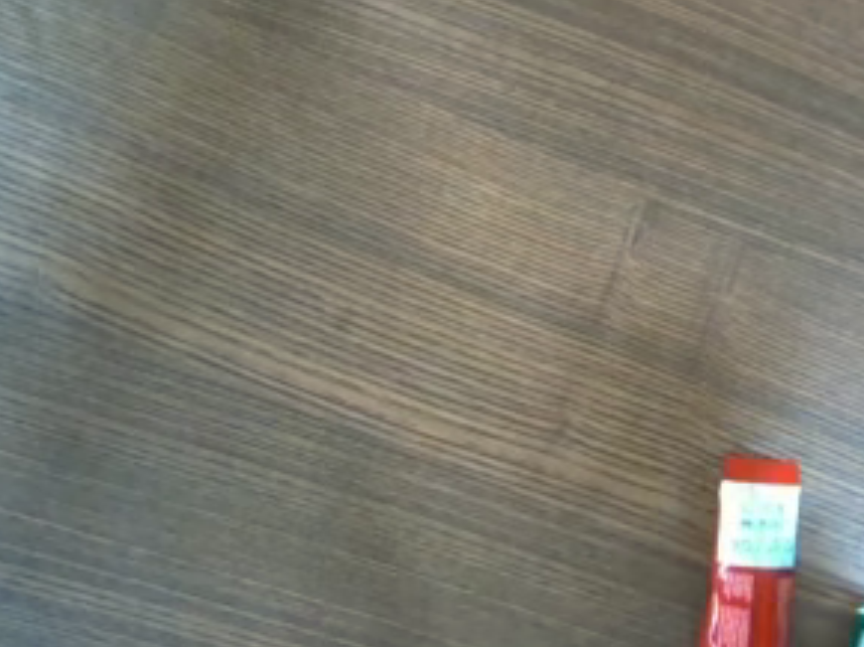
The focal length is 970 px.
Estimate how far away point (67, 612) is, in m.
0.271
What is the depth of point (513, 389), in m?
0.302
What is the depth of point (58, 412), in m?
0.278
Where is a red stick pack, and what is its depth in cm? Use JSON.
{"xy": [755, 559], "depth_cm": 30.2}
